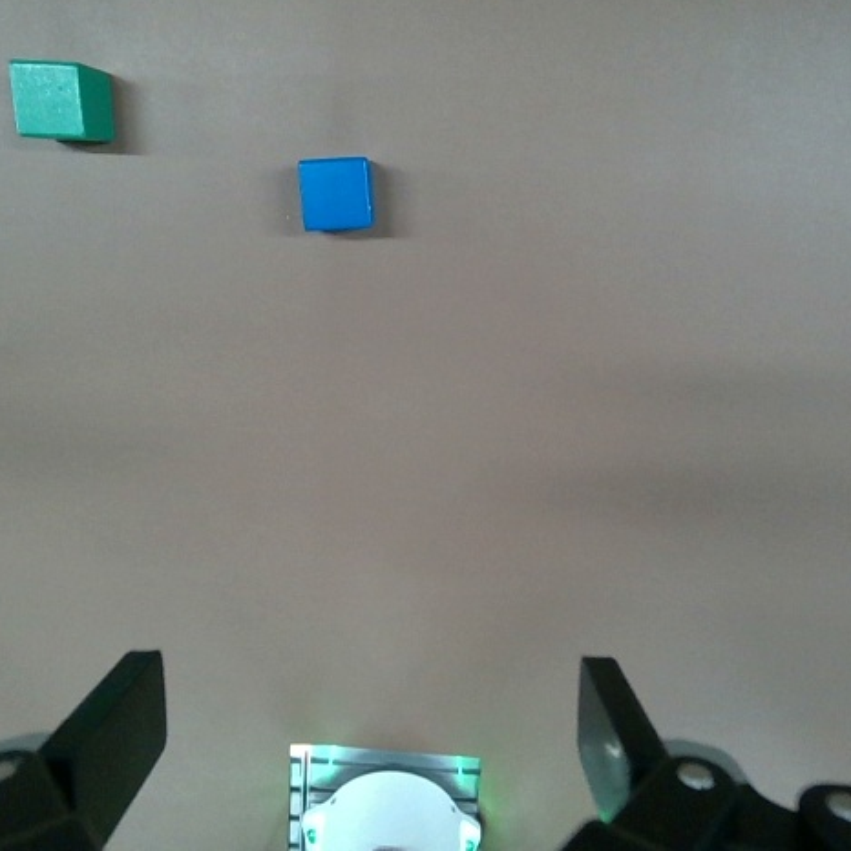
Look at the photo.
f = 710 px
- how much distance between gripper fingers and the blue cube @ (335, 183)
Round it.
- 41 centimetres
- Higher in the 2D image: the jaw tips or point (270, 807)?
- the jaw tips
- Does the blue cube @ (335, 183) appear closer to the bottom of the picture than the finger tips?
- no
